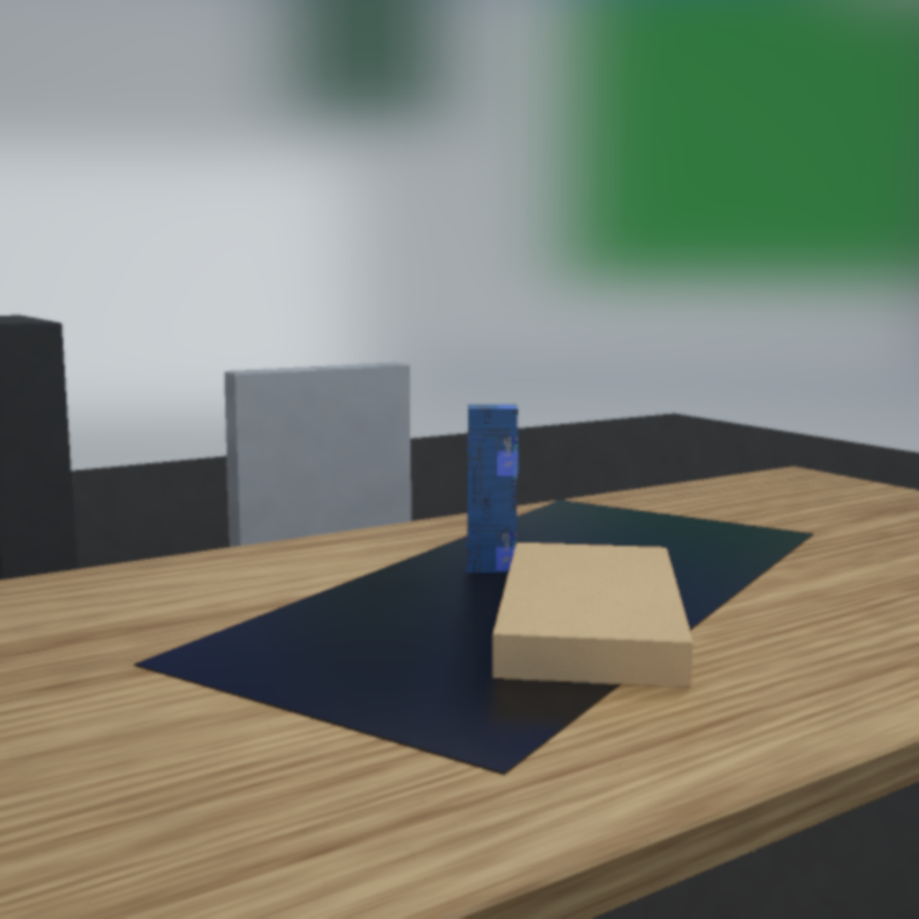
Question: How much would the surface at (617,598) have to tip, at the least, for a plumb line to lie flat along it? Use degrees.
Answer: 90

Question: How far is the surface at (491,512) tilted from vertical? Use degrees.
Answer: 0

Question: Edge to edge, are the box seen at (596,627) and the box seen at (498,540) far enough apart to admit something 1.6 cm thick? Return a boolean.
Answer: False

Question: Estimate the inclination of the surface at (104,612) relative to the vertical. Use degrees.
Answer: 90

